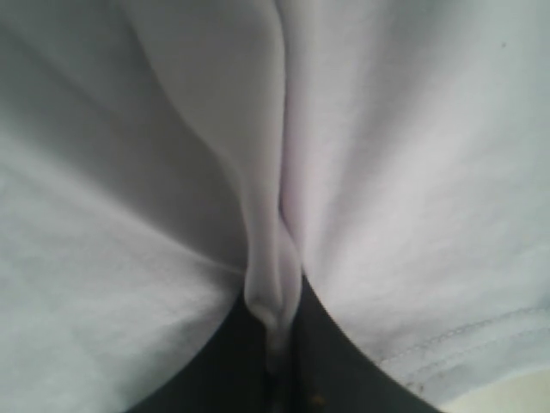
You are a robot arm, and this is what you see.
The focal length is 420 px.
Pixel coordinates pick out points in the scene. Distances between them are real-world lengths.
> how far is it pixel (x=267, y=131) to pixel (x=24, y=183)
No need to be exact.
6 cm
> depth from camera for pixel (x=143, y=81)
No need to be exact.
10 cm
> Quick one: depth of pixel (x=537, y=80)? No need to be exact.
11 cm
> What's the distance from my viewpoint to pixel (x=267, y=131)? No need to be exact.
10 cm
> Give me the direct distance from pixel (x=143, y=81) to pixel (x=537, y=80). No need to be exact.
10 cm
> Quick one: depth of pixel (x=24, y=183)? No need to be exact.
10 cm
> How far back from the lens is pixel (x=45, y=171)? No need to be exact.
10 cm
